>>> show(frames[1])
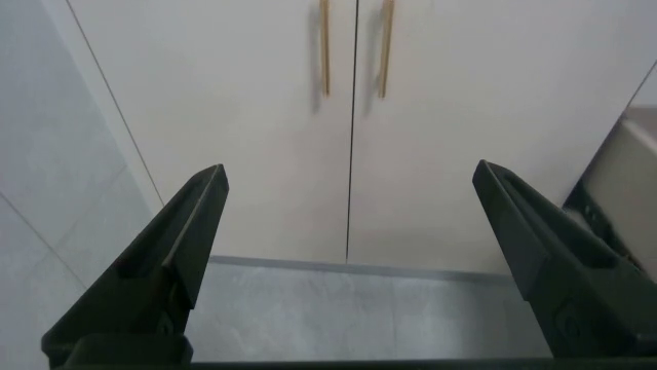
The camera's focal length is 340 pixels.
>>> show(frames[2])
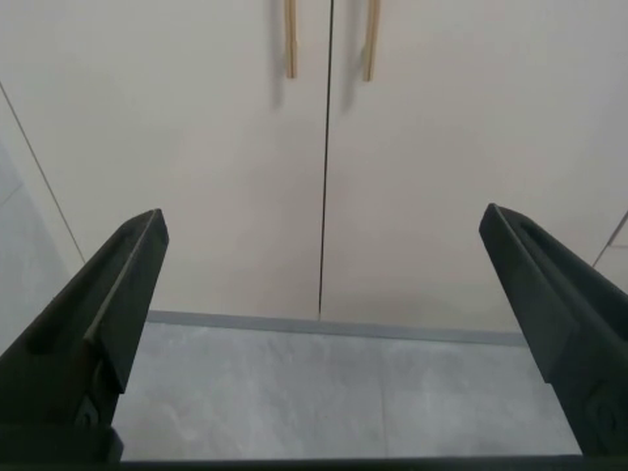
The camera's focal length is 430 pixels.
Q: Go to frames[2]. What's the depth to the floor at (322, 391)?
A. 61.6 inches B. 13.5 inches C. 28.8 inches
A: C. 28.8 inches
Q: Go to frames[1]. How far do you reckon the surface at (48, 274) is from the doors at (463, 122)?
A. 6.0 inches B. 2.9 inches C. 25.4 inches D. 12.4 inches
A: C. 25.4 inches
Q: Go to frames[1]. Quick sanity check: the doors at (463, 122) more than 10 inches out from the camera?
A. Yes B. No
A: A. Yes
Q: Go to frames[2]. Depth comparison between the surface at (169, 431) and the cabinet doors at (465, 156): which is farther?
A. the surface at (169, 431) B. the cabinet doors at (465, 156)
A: A. the surface at (169, 431)
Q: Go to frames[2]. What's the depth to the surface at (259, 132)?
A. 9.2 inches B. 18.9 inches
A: B. 18.9 inches
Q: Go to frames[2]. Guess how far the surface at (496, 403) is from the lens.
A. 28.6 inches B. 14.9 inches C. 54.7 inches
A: A. 28.6 inches
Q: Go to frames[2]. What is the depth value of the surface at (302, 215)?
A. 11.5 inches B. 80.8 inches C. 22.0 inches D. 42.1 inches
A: C. 22.0 inches
